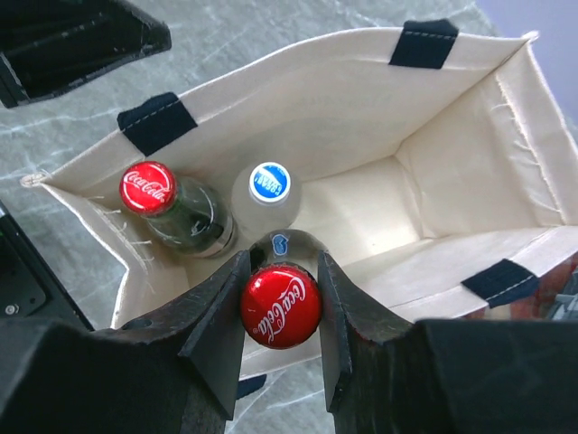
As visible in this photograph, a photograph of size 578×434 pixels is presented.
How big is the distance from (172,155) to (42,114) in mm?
329

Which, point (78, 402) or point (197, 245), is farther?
point (197, 245)

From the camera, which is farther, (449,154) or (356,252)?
(356,252)

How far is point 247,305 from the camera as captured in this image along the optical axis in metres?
0.088

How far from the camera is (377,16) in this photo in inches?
20.41

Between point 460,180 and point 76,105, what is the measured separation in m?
0.471

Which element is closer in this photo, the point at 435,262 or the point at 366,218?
the point at 435,262

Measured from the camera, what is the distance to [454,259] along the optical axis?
0.272 metres

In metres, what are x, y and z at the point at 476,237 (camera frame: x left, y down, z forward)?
(-0.151, 0.019, 0.294)

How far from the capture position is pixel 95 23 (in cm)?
16.5

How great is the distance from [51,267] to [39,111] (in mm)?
198

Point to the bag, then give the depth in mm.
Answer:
(388,108), 307 mm

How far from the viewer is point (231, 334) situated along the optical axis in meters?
0.065

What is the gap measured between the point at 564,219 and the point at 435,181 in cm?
15.7

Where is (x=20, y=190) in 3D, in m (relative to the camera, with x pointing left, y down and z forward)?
(0.339, -0.030, 0.432)

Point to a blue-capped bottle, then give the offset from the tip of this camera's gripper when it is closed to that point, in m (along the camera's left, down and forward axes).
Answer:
(269, 181), offset (0.013, -0.043, 0.107)

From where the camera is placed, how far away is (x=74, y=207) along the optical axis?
0.191 m

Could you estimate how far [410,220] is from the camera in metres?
0.478

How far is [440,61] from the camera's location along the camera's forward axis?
9.75 inches

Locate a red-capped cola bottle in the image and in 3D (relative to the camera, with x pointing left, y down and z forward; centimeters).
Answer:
(281, 308), at (0.3, 2.3, 8.6)
